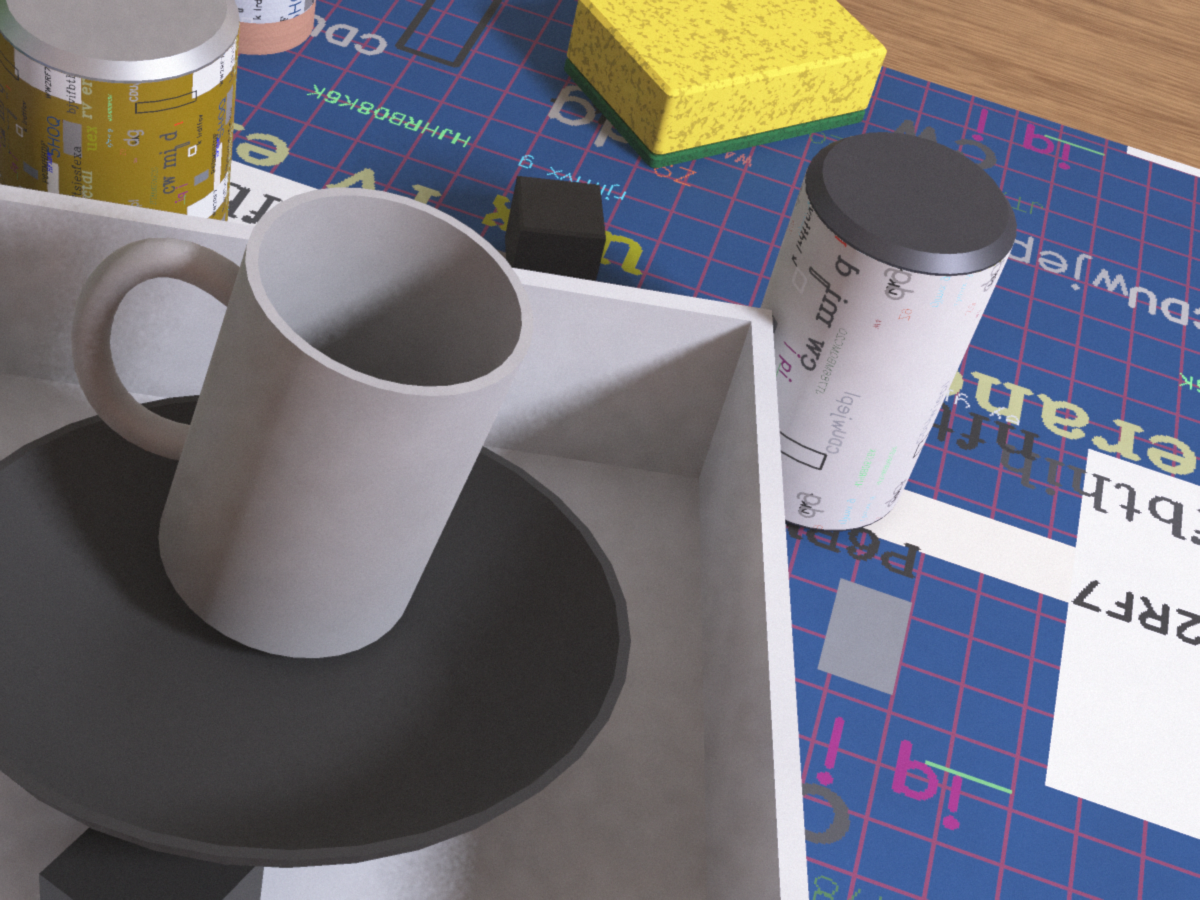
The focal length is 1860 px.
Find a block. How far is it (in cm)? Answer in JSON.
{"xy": [556, 228], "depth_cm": 65.9}
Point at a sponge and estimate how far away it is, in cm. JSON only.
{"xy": [721, 71], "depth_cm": 73.7}
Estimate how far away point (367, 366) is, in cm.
51.3
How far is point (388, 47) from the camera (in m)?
0.771
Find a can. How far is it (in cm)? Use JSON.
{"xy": [876, 315], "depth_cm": 55.2}
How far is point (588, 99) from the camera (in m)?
0.773
